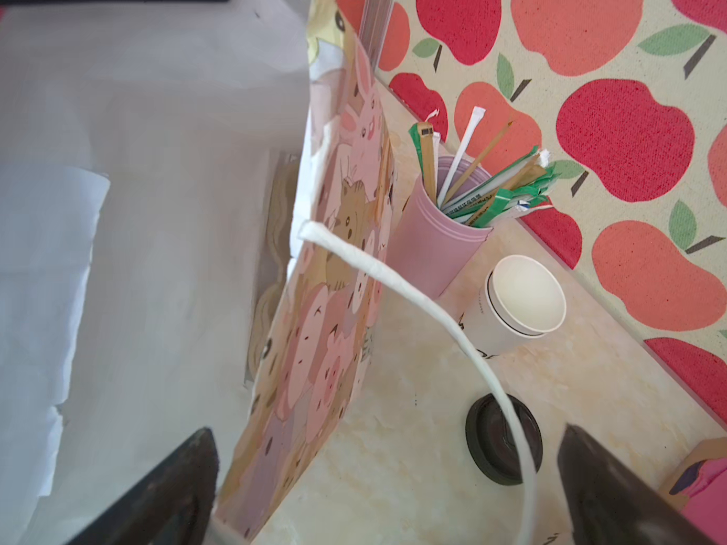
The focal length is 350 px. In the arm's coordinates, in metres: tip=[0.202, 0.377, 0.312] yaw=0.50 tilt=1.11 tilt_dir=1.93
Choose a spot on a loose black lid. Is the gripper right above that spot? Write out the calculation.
Loose black lid: pixel (493, 439)
Going straight down, the gripper lands at: (297, 497)
Offset right in the image ~ 0.202 m
Offset up in the image ~ 0.048 m
Image right, in the arm's axes = (cos(yaw), sin(yaw)) = (cos(0.50), sin(0.50)) = (0.878, 0.479)
Image up, in the arm's axes = (-sin(yaw), cos(yaw)) = (-0.479, 0.878)
Move = offset right * image right + offset up * image up = 0.202 * (0.878, 0.479) + 0.048 * (-0.479, 0.878) = (0.154, 0.139) m
New position = tip + move = (0.202, 0.377) + (0.154, 0.139) = (0.356, 0.516) m
Distance to move = sqrt(0.154**2 + 0.139**2) = 0.207 m
Lined up (within 0.02 m)? 0.207 >= 0.02, so no
